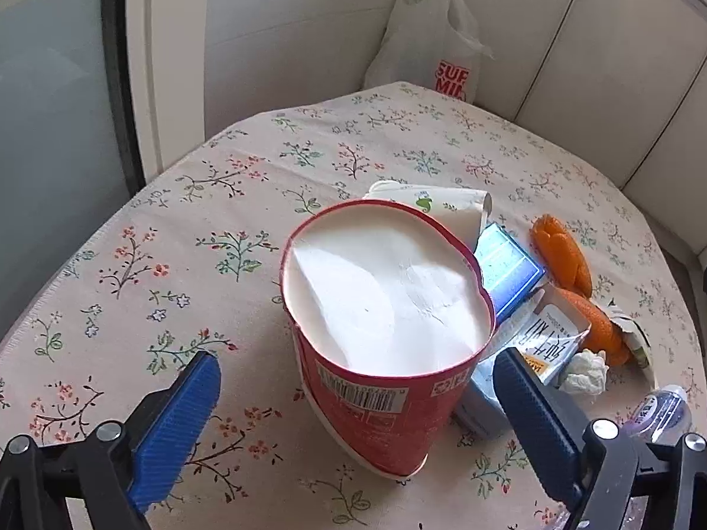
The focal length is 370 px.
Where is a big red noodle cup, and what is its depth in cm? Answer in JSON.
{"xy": [388, 307], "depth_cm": 14.9}
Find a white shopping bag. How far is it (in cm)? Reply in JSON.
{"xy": [431, 45], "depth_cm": 72.8}
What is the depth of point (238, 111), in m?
0.52
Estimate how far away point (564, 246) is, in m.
0.29
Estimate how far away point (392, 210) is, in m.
0.18
